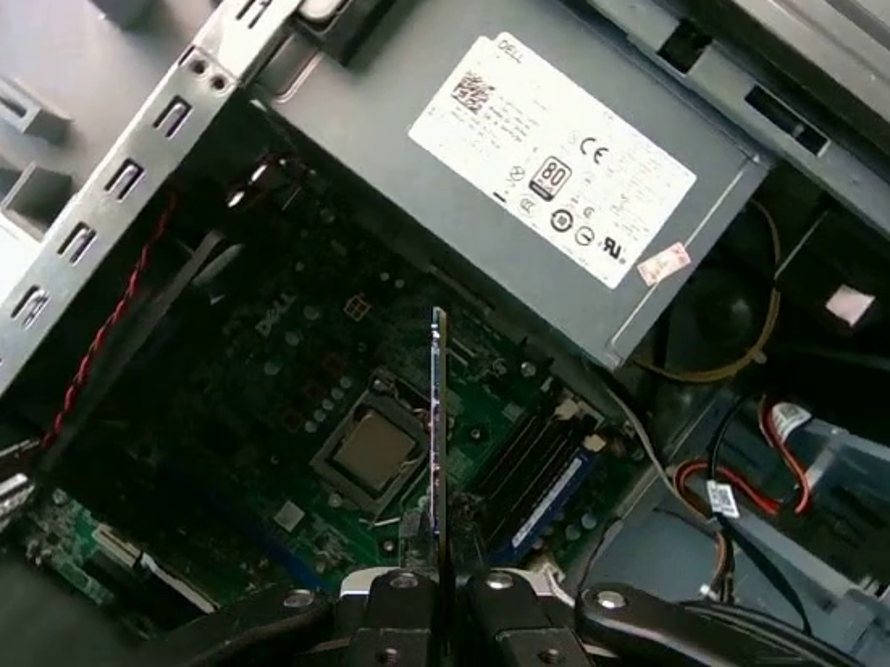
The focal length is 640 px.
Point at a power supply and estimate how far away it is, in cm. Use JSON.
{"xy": [579, 181], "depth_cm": 19.1}
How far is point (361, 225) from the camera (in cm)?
33.5
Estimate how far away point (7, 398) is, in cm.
18.4
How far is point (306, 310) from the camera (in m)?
0.33
